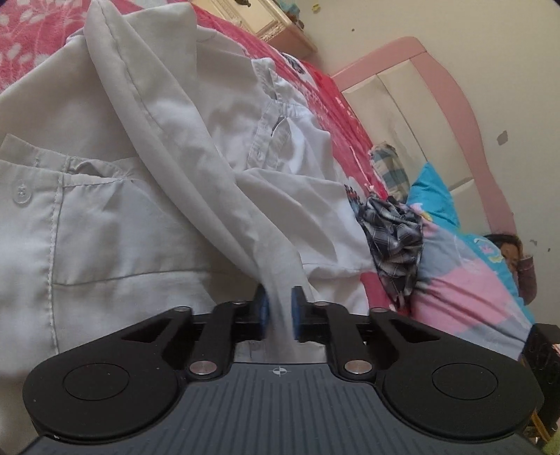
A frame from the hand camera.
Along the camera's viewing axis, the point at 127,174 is 12.2 cm out.
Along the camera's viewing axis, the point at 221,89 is 24.9 cm out.
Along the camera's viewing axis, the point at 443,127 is 94.1 cm out.
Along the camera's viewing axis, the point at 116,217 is 10.9 cm out.
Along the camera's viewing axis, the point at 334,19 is 100.7 cm out.
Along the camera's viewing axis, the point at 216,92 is 23.8 cm out.
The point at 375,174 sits 86.1 cm from the camera.
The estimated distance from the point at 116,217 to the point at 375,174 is 87.7 cm.
